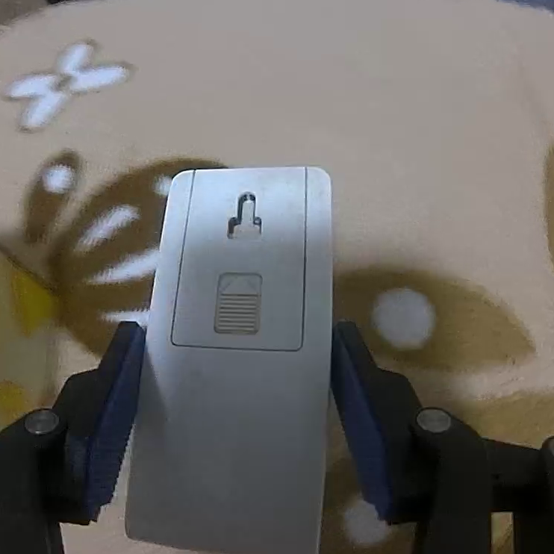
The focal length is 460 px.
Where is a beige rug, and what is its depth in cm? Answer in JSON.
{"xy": [537, 183], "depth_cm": 19.5}
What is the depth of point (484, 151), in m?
0.21
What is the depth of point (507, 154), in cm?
20.9
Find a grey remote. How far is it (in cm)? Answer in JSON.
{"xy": [238, 347], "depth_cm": 11.2}
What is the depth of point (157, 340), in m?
0.12
